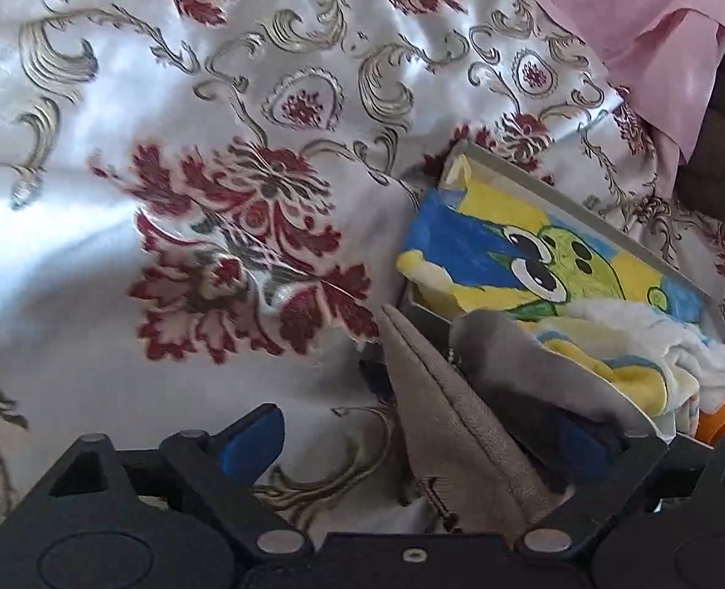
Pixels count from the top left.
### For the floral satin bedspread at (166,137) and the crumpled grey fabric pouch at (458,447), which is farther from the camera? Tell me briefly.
The floral satin bedspread.

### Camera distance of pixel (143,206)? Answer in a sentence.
The depth is 0.159 meters.

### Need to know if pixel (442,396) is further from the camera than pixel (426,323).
No

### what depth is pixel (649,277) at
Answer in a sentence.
Pixel (649,277) sits about 0.427 meters away.

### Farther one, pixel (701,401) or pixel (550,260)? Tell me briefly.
pixel (550,260)

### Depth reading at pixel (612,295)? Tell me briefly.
Around 0.385 meters.

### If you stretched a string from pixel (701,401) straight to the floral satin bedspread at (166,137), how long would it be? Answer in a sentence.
I'd say 0.374 meters.

